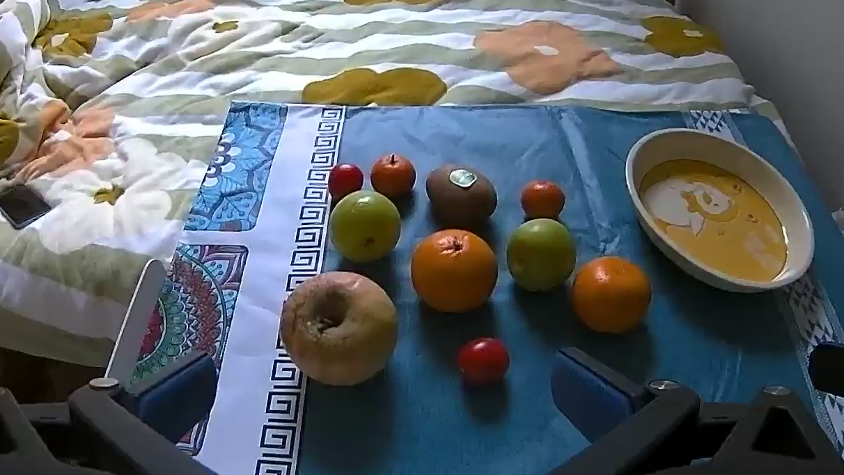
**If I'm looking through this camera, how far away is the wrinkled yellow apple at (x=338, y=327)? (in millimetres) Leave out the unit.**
308

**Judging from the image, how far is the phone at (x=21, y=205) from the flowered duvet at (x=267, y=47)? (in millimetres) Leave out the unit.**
606

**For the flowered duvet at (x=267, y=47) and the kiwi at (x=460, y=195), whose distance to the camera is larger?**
flowered duvet

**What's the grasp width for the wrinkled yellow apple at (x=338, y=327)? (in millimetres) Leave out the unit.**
72

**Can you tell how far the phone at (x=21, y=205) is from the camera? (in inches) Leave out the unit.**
30.0

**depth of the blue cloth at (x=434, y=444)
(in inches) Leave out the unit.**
12.2

